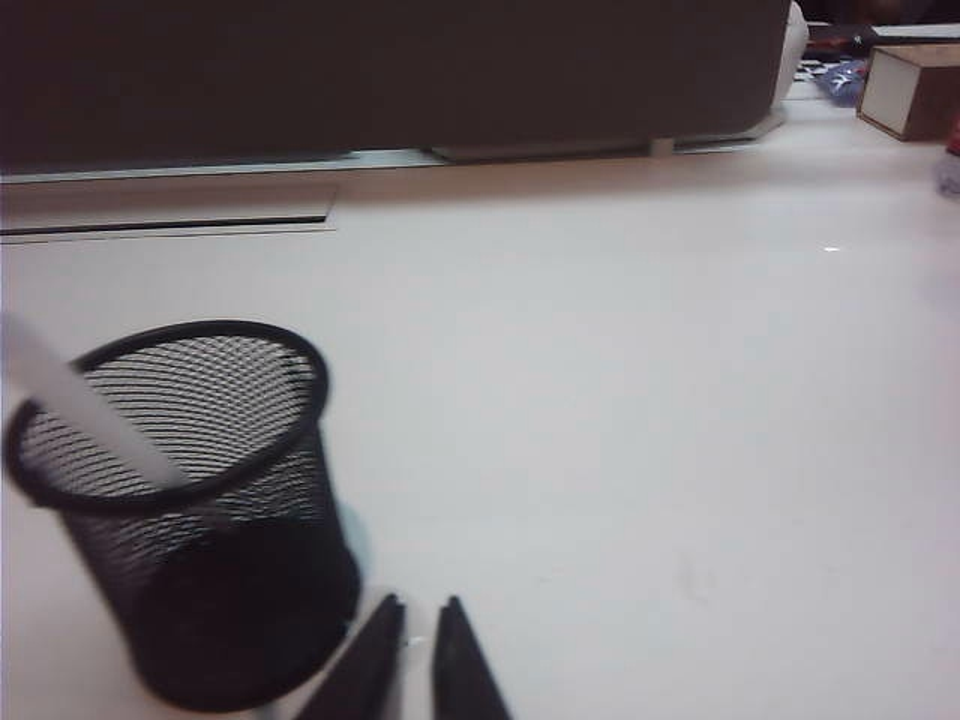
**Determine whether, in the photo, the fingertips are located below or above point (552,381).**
below

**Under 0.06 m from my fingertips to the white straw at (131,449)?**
no

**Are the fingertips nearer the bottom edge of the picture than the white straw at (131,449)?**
yes

